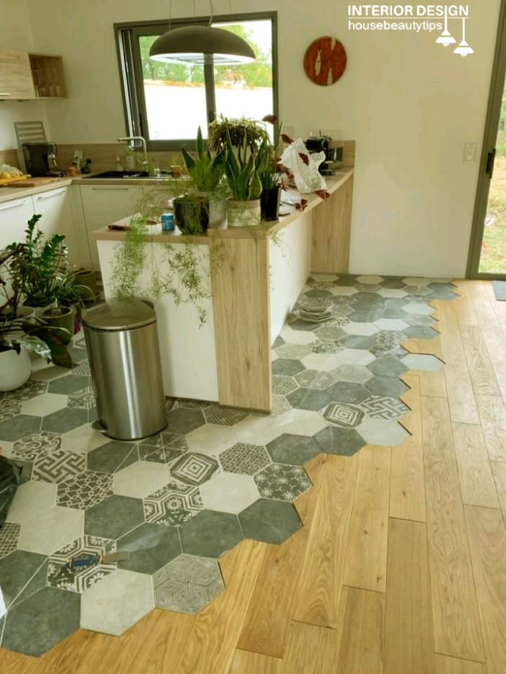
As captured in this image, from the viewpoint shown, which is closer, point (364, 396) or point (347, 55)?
point (364, 396)

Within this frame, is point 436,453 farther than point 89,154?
No

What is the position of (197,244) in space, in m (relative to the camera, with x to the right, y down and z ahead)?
(-0.26, -0.44, 2.47)

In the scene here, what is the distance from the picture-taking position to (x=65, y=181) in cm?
451

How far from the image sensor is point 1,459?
228 centimetres

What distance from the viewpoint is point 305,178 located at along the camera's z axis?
3174 millimetres

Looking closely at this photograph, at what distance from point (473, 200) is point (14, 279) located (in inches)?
142

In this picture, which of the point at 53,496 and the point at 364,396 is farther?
the point at 364,396

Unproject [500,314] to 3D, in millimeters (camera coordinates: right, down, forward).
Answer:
(1853, -169, 3903)

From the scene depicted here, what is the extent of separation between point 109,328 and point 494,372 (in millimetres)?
2235

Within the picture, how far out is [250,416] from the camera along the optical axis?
2.76 meters

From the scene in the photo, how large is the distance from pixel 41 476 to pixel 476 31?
425 cm

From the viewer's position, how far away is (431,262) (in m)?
4.67

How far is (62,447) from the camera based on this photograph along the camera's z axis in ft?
8.41

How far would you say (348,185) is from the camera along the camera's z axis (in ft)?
15.0

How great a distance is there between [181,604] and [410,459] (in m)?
1.21

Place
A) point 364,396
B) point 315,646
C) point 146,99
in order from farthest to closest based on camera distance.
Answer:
point 146,99 → point 364,396 → point 315,646

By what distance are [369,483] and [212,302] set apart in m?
1.12

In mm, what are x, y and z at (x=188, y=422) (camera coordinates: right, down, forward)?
(-336, 447, 2720)

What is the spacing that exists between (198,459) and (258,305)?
78 centimetres

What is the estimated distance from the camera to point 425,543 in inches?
76.3

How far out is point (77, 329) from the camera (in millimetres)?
3825

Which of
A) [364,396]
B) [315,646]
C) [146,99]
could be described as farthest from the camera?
[146,99]
